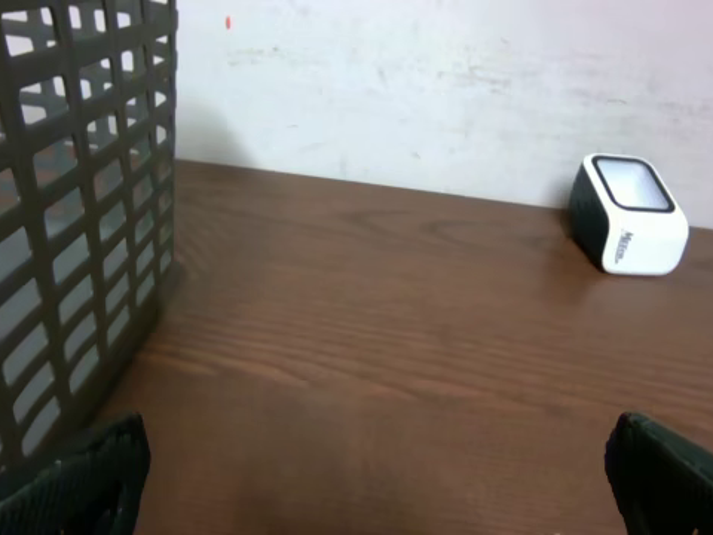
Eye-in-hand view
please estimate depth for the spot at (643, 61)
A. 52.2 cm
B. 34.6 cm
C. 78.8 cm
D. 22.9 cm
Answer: A.
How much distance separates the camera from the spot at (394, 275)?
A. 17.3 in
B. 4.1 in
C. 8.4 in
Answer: A.
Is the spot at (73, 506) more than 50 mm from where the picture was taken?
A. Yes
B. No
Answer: A.
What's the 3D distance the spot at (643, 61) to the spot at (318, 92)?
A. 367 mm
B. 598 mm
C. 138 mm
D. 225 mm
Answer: A.
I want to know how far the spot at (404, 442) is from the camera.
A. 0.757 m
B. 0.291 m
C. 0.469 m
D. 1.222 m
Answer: B.
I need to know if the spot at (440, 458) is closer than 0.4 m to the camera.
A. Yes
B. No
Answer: A.
